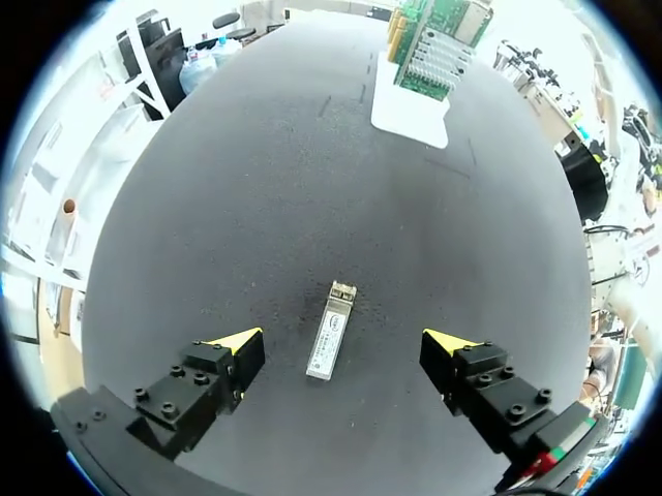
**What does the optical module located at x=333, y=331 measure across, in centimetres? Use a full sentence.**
The width of the optical module located at x=333, y=331 is 1.4 centimetres.

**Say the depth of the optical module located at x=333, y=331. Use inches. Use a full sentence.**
Measured from the camera, the optical module located at x=333, y=331 is 4.5 inches away.

